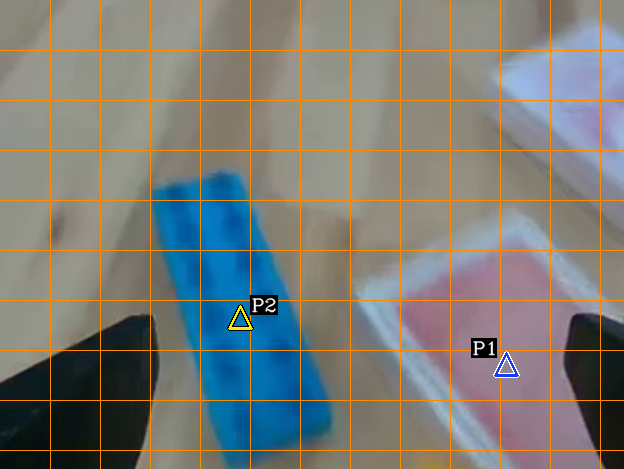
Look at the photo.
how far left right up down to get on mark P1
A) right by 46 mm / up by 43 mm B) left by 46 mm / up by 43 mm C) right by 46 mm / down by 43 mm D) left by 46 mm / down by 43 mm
C
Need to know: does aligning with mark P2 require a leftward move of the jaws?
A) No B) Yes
B
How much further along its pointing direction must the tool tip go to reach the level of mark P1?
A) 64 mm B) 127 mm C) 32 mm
A
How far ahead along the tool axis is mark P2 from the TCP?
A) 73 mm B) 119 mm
A
